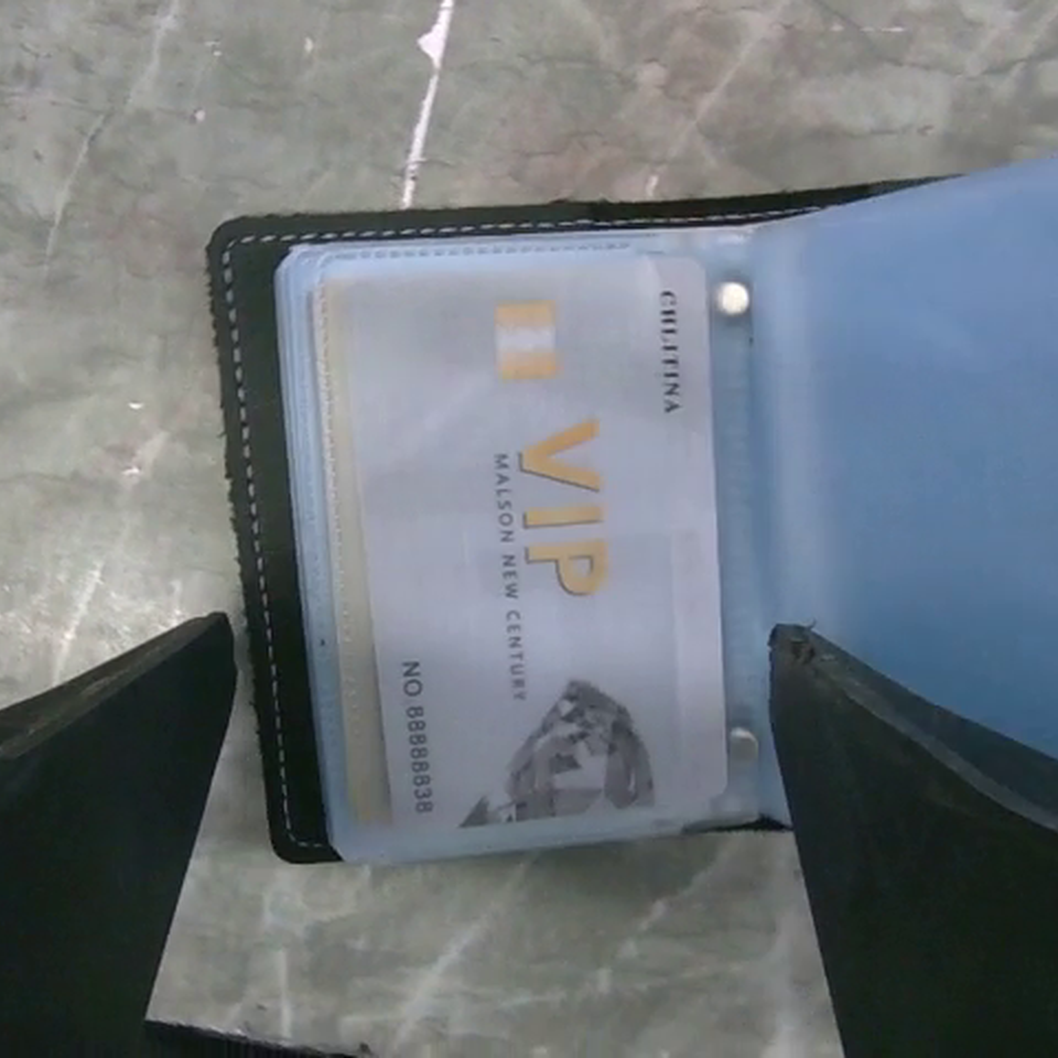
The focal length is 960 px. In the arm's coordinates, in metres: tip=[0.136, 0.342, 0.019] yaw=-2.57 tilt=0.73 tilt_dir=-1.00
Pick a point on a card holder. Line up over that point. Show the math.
Card holder: pixel (871, 541)
Going straight down, the gripper lands at: (491, 644)
Gap right in the picture: about 0.057 m
Gap up in the picture: about 0.017 m
Picture right, in the arm's axes = (cos(yaw), sin(yaw)) = (cos(-2.57), sin(-2.57)) = (-0.841, -0.541)
Picture up, in the arm's axes = (-sin(yaw), cos(yaw)) = (0.541, -0.841)
Move = gap right * picture right + gap up * picture up = 0.057 * (-0.841, -0.541) + 0.017 * (0.541, -0.841) = (-0.039, -0.045) m
New position = tip + move = (0.136, 0.342) + (-0.039, -0.045) = (0.097, 0.297) m
Length of the move = sqrt((-0.039)^2 + (-0.045)^2) = 0.060 m
Lined up before moving (within 0.02 m)? 0.060 >= 0.02, so no
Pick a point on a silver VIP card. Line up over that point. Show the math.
Silver VIP card: pixel (514, 364)
Going straight down, the gripper lands at: (491, 644)
Gap right in the picture: about 0.004 m
Gap up in the picture: about 0.043 m
Picture right, in the arm's axes = (cos(yaw), sin(yaw)) = (cos(-2.57), sin(-2.57)) = (-0.841, -0.541)
Picture up, in the arm's axes = (-sin(yaw), cos(yaw)) = (0.541, -0.841)
Move = gap right * picture right + gap up * picture up = 0.004 * (-0.841, -0.541) + 0.043 * (0.541, -0.841) = (0.020, -0.038) m
New position = tip + move = (0.136, 0.342) + (0.020, -0.038) = (0.156, 0.304) m
Length of the move = sqrt(0.020^2 + (-0.038)^2) = 0.043 m
Lined up before moving (within 0.02 m)? 0.043 >= 0.02, so no
